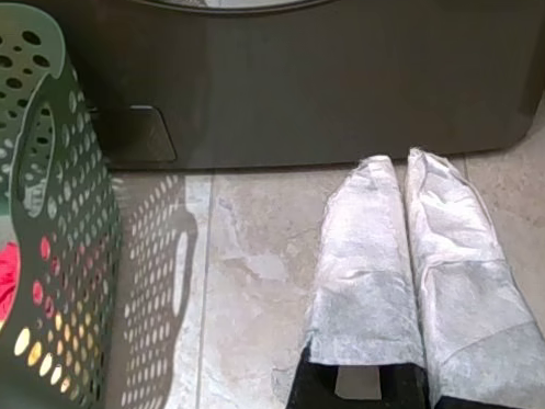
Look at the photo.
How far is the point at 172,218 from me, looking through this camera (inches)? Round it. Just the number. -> 37
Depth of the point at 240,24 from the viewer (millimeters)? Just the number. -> 715
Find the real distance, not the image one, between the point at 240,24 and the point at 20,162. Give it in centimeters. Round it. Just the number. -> 25
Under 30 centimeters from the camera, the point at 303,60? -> no
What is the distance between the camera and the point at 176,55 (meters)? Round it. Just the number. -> 0.76
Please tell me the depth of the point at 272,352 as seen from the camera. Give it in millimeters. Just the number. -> 825
